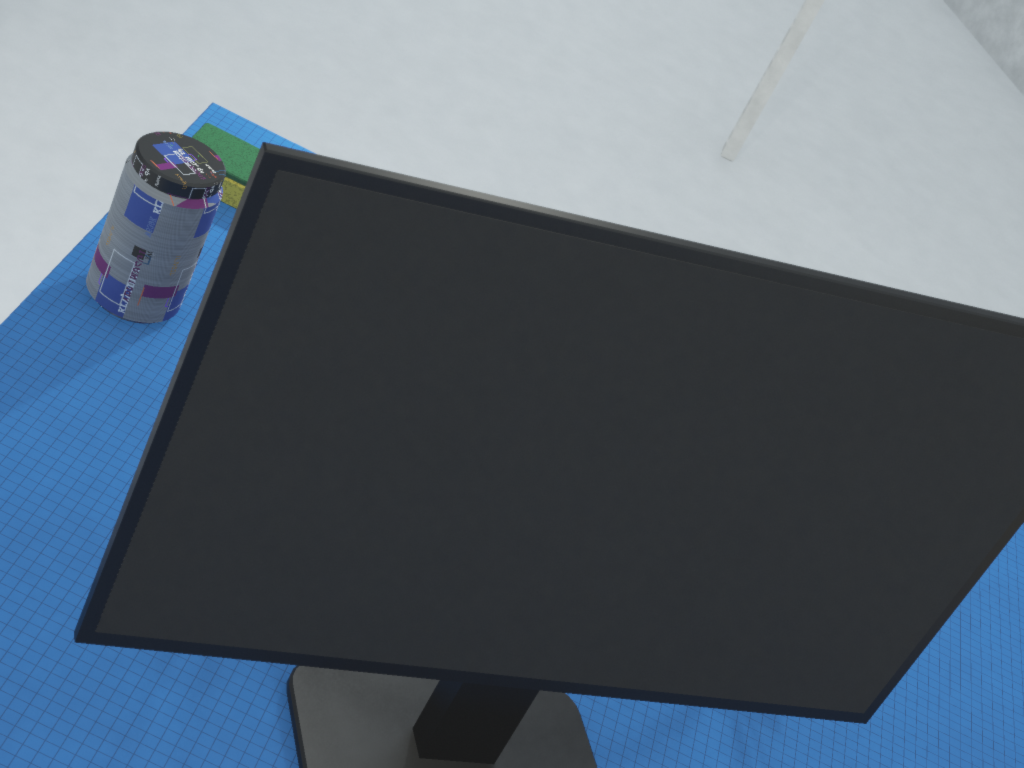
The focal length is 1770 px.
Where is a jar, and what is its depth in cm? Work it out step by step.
Location: (156, 227)
Edges: (126, 320), (187, 136)
Span in pixels = sqrt((187 - 126)^2 + (320 - 136)^2) = 194 px
Physical span ≈ 15.4 cm
Depth = focal length * physical span / span in pixels = 1770 * 15.4 / 194 = 140.5 cm
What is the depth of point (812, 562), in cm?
111.1
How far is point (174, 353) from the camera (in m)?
1.409
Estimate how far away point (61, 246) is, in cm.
278.4
